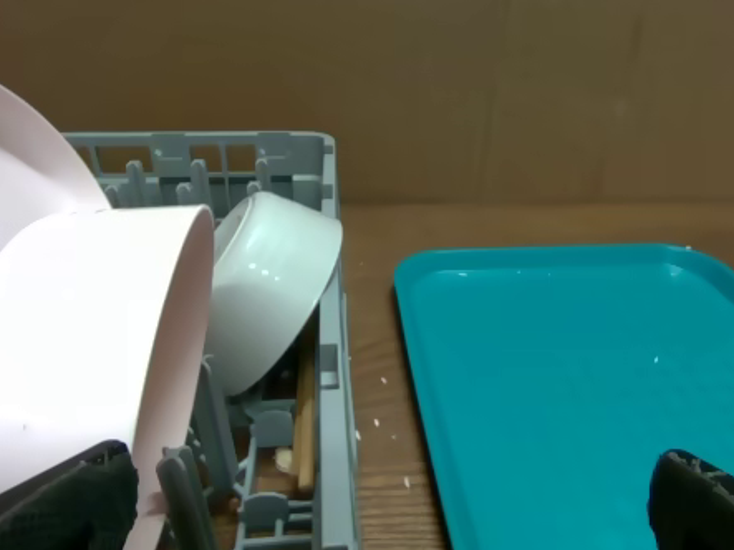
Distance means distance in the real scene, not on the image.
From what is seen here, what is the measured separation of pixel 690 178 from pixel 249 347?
0.593 meters

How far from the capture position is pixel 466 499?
279 millimetres

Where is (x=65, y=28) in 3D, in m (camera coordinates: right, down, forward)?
(-0.279, -0.228, 0.513)

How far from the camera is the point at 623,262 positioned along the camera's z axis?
1.605ft

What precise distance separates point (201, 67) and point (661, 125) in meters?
0.498

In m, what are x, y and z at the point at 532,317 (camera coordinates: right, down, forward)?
(0.132, 0.034, 0.421)

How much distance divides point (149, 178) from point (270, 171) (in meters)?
0.108

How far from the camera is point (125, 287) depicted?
15.4 cm

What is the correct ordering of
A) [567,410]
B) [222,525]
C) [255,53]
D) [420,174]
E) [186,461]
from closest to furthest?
[186,461] → [222,525] → [567,410] → [255,53] → [420,174]

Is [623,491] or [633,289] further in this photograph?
[633,289]

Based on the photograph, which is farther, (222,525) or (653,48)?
(653,48)

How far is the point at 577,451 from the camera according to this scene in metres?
0.306

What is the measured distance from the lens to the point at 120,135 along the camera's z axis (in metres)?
0.494

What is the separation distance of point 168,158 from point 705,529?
50.2 centimetres

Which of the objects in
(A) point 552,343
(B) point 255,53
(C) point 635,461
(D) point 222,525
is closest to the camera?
(D) point 222,525

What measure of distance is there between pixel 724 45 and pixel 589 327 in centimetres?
37.3

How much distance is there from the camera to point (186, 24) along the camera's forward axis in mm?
513

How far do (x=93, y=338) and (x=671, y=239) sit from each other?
570 millimetres

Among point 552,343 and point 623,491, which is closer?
point 623,491

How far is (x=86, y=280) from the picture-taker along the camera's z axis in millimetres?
156

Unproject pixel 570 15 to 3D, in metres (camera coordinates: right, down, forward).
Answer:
(0.202, -0.256, 0.522)

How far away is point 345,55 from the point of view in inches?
21.03

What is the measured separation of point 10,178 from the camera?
0.991 feet
